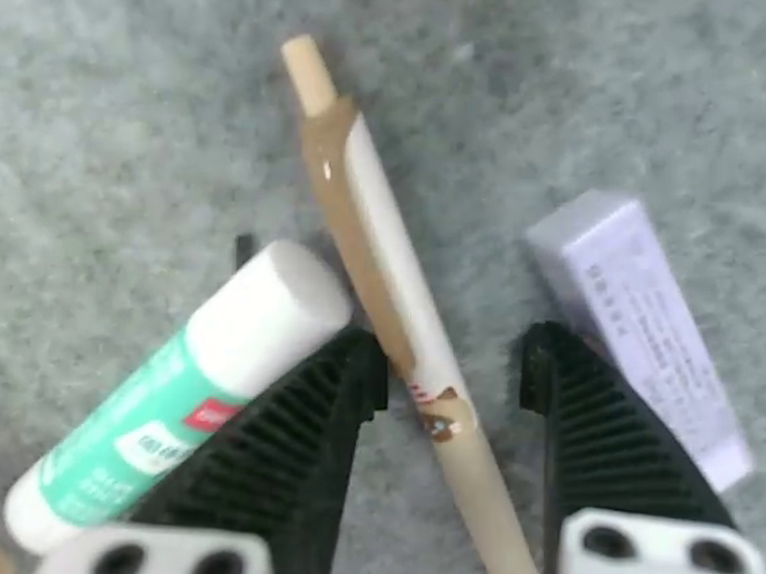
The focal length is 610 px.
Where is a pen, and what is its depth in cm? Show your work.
Position in the image: (393, 284)
Edge pixels: (376, 331), (435, 308)
Size in pixels = sqrt((435 - 376)^2 + (331 - 308)^2) = 63 px
Real size ≈ 1.3 cm
Distance from the camera = focal length * real size / size in pixels = 610 * 1.3 / 63 = 12.6 cm
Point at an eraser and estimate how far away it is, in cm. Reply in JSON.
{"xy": [642, 330], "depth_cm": 12.3}
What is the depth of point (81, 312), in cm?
14.7
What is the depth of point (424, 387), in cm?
13.1
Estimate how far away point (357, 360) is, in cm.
12.5
